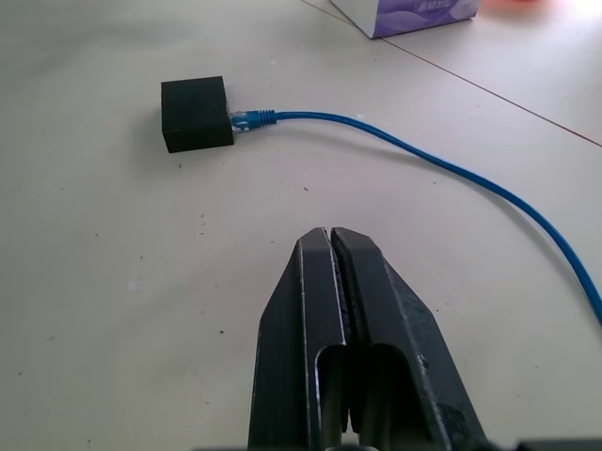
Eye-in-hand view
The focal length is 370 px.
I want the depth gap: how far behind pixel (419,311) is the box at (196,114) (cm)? 16.7 cm
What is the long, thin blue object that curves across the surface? It is a blue network cable.
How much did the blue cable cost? I can't tell the cable's price from the photo.
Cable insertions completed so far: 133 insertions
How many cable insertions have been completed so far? So far, 133 insertions have been completed.
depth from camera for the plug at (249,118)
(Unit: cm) 24.2 cm
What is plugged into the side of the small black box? The end of a blue cable is plugged into the black box.
